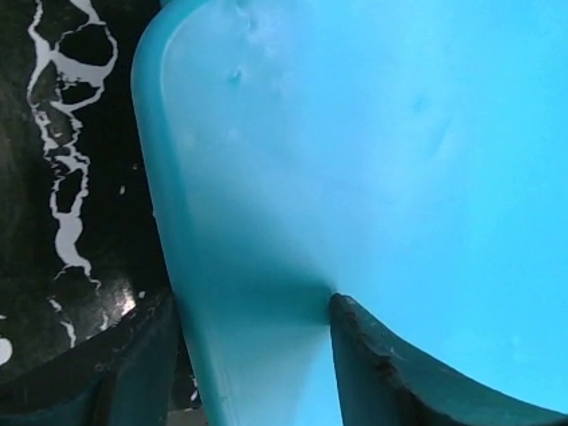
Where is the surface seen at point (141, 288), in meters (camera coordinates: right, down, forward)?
(-0.052, 0.028, 0.188)

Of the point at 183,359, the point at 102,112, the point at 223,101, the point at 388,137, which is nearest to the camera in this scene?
the point at 223,101

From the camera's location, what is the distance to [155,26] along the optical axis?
0.12m

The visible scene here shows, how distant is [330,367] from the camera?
0.507 feet

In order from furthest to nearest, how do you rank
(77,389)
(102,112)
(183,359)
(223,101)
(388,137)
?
(183,359) → (102,112) → (388,137) → (223,101) → (77,389)

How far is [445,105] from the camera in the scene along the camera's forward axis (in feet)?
0.49

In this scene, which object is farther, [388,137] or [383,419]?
[388,137]

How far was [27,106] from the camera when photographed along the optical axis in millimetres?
161

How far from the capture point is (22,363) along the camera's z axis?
17.3 centimetres

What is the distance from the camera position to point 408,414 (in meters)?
0.07

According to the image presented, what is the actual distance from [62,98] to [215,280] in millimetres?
83

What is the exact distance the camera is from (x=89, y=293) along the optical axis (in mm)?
180

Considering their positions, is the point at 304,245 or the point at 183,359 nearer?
the point at 304,245

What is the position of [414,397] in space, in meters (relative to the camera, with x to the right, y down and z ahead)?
(0.019, 0.027, 0.077)

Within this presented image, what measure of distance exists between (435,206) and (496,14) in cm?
5.5

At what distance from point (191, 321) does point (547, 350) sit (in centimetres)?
13.7

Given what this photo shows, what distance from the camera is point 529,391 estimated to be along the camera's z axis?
0.20m

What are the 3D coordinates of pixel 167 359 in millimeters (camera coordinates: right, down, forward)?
(-27, 34, 121)

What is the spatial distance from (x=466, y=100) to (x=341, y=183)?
45 mm

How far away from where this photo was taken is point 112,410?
7.6 centimetres

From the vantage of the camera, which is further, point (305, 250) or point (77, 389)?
point (305, 250)

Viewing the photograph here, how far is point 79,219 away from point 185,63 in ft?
0.27

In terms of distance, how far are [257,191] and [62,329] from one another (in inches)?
3.81
